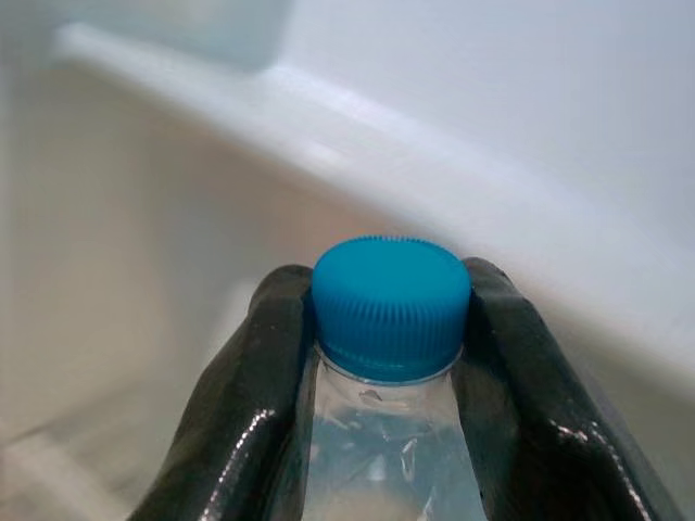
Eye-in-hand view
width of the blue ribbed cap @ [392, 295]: 0.026 m.
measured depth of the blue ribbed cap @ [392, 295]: 0.074 m.
